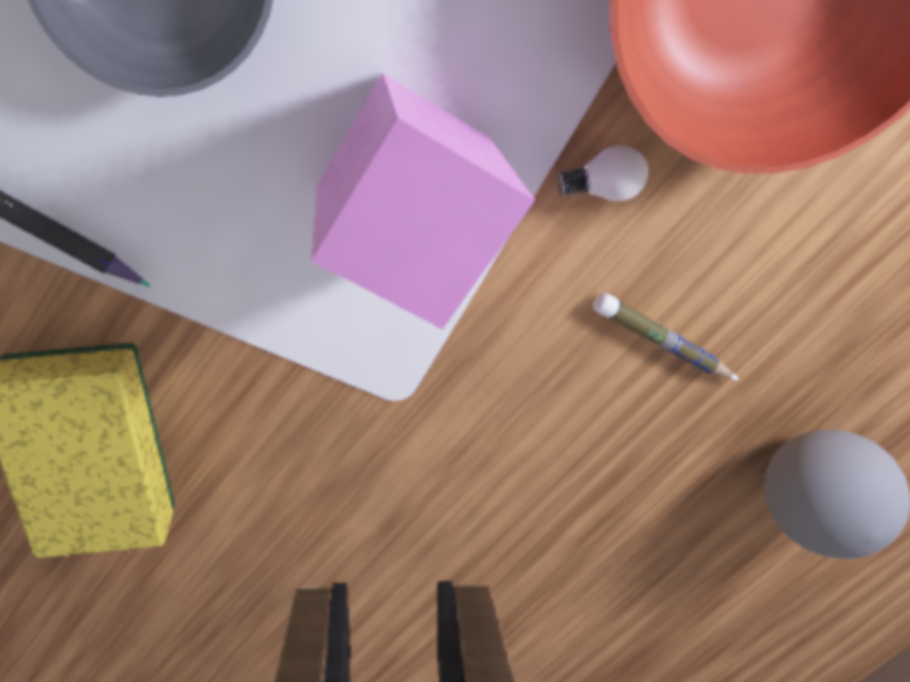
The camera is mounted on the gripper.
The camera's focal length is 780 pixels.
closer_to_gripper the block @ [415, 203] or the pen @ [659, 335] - The block
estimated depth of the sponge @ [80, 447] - 14.9 inches
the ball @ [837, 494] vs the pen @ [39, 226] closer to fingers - The pen
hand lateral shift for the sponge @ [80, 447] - Left 5.8 inches
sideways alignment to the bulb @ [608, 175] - Right 3.9 inches
